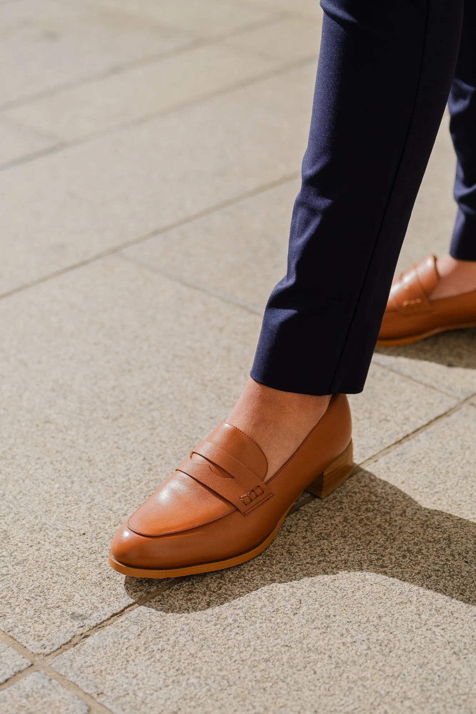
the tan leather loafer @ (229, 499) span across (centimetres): 10
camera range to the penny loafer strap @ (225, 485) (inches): 42
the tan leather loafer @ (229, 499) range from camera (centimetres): 107
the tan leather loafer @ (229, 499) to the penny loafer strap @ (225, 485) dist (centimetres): 1
